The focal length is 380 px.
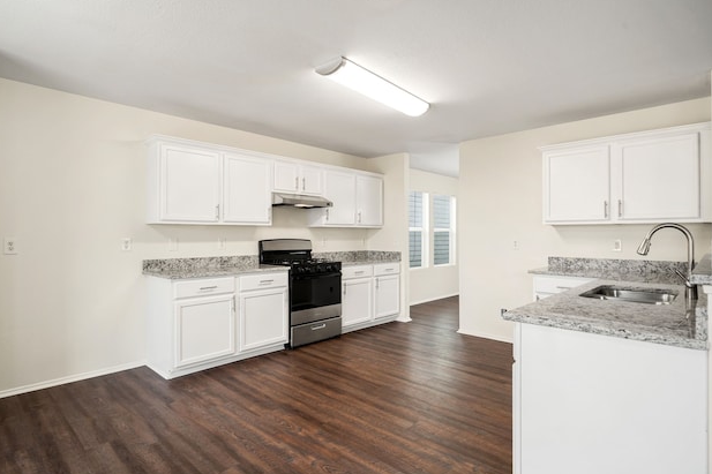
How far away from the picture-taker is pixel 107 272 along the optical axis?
11.3 feet

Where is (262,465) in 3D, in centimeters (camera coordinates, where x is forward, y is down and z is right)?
(206, 125, -51)

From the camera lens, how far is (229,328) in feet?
11.9

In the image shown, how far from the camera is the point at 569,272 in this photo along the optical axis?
12.0 feet

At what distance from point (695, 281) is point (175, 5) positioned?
8.43ft

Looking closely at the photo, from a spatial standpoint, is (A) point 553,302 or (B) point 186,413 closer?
(A) point 553,302

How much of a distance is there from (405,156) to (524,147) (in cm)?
170

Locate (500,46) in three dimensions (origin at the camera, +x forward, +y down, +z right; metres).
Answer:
(2.44, -1.23, 0.93)

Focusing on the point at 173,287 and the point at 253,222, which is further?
the point at 253,222

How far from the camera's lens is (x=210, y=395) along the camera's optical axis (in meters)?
2.97

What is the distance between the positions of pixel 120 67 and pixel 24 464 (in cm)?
256

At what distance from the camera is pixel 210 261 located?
4075mm

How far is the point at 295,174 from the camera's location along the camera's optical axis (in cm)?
454

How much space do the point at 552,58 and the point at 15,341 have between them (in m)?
4.54

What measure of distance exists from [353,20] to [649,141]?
2816mm

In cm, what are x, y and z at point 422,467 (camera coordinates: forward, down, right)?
(203, 124, 36)

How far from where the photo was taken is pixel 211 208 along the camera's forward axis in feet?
12.4

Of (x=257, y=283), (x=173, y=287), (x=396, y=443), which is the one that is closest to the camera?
(x=396, y=443)

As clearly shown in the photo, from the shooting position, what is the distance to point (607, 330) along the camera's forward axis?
139cm

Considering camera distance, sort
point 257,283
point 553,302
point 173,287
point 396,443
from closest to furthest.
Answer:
point 553,302
point 396,443
point 173,287
point 257,283

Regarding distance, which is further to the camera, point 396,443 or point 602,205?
point 602,205

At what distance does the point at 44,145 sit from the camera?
312 centimetres

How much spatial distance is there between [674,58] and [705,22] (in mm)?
460
